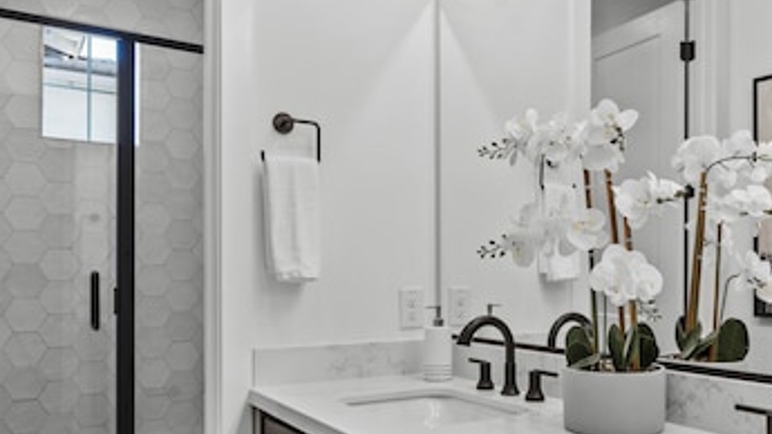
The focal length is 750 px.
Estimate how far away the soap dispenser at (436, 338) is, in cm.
194.4
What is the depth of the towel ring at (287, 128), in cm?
184.6
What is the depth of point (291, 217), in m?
1.811
